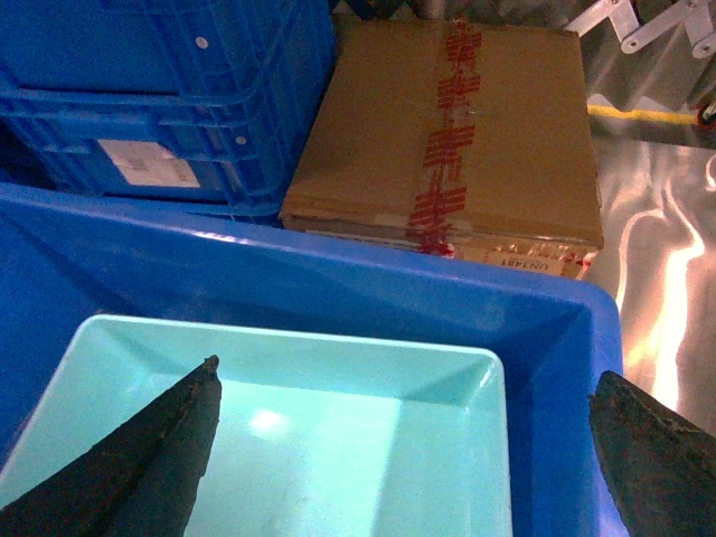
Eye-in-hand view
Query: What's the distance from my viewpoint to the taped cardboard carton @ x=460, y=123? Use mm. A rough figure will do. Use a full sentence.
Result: From where the picture was taken, the taped cardboard carton @ x=460, y=123 is about 626 mm away.
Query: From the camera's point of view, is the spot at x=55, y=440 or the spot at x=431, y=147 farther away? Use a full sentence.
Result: In terms of distance to the camera, between the spot at x=431, y=147 and the spot at x=55, y=440 the larger belongs to the spot at x=431, y=147.
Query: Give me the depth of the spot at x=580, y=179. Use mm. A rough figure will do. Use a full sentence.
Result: The photo places the spot at x=580, y=179 at a depth of 562 mm.
